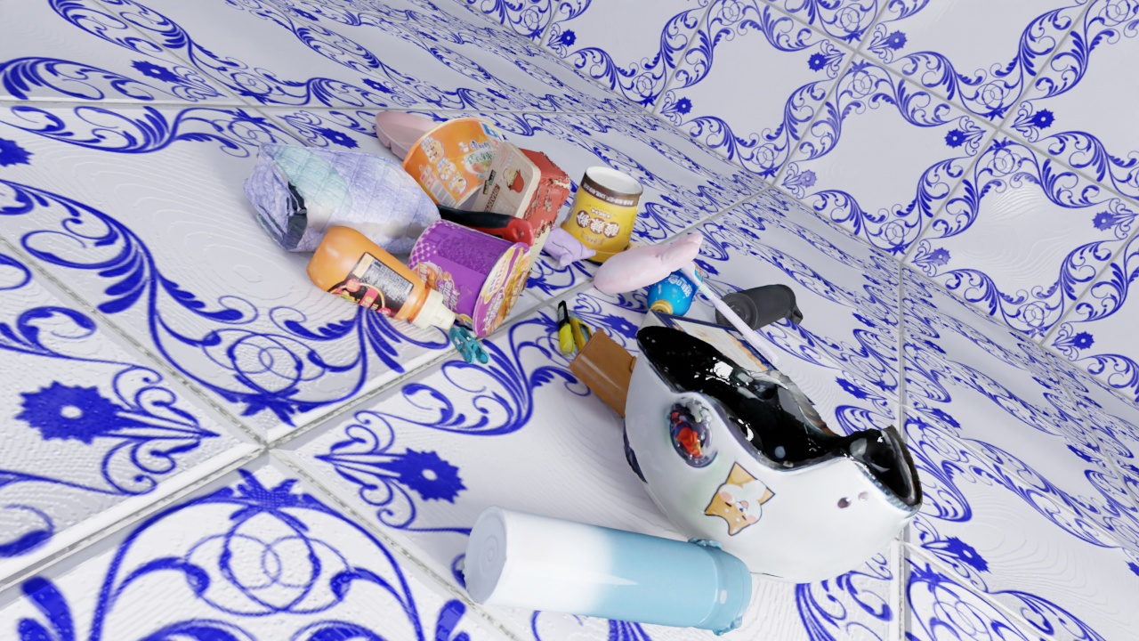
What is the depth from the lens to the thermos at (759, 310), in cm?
134.0
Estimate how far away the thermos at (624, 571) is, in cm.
58.8
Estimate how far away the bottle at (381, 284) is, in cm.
80.3
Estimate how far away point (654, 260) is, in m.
1.122
